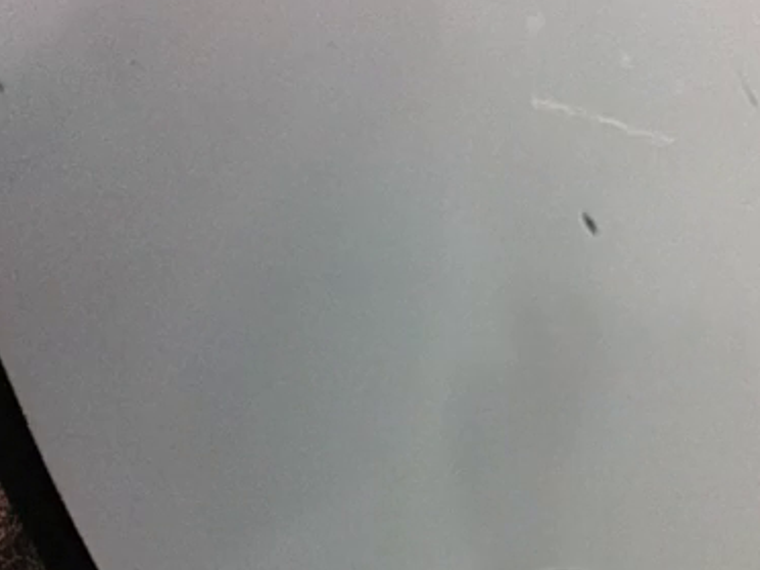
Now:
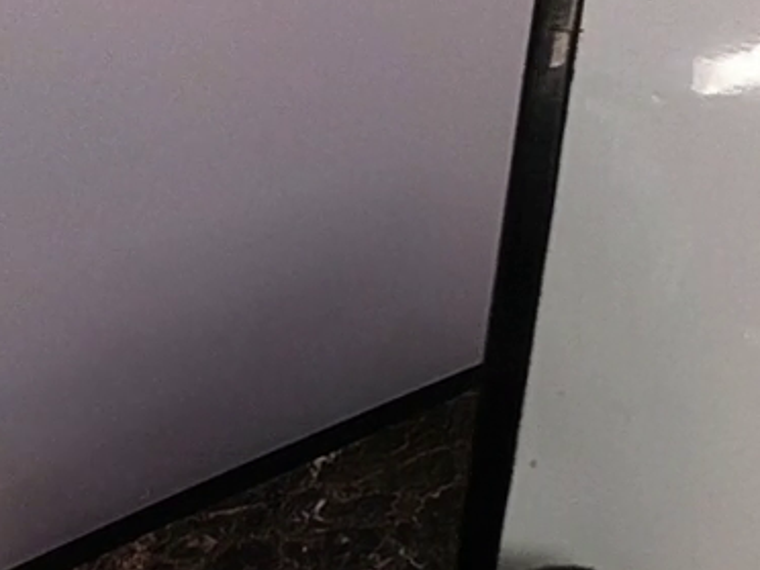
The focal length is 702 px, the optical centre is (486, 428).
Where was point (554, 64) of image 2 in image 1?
moved
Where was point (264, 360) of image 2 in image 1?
hidden
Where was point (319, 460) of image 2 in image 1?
hidden
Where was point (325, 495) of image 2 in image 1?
hidden
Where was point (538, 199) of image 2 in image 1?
moved
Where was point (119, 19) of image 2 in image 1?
out of view
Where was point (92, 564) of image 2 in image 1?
out of view
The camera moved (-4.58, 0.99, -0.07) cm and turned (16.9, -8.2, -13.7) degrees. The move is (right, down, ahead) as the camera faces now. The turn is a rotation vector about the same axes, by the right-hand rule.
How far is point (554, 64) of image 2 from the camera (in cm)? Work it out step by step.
In image 1: it moved, so can't triangulate
Estimated depth ~ 7.4 cm
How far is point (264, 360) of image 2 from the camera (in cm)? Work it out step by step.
In image 1: hidden, so can't triangulate
Estimated depth ~ 36.4 cm
